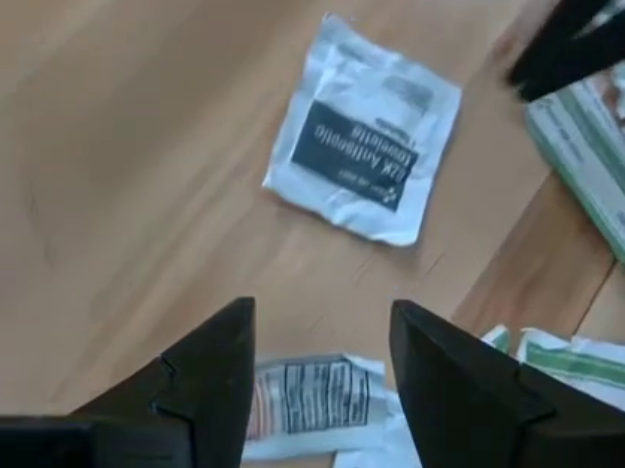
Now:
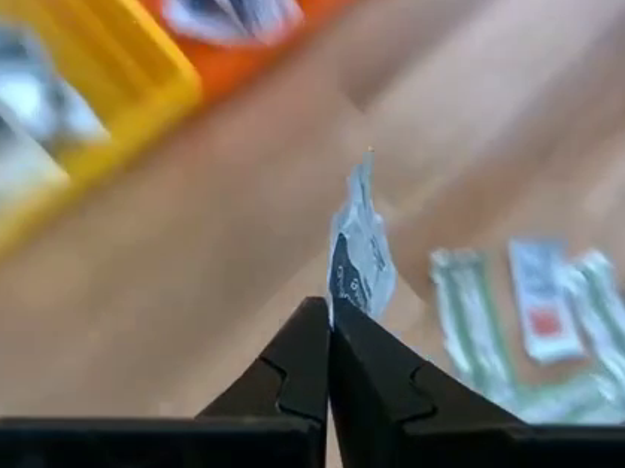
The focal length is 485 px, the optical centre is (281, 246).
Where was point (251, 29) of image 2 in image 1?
out of view
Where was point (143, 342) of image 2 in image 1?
out of view
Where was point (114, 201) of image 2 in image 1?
out of view
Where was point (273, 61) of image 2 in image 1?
out of view
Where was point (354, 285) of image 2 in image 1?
moved
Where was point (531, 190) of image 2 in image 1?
out of view
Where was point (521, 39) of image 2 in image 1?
out of view
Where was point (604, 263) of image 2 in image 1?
out of view
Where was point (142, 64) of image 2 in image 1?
out of view
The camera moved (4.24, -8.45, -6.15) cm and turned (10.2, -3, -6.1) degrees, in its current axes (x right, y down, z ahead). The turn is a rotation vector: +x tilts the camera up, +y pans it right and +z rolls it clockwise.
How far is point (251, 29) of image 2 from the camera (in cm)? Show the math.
In image 1: out of view, so can't triangulate
Depth by eye ~ 23.3 cm
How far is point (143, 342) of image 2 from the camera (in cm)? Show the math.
In image 1: out of view, so can't triangulate
Depth by eye ~ 20.2 cm
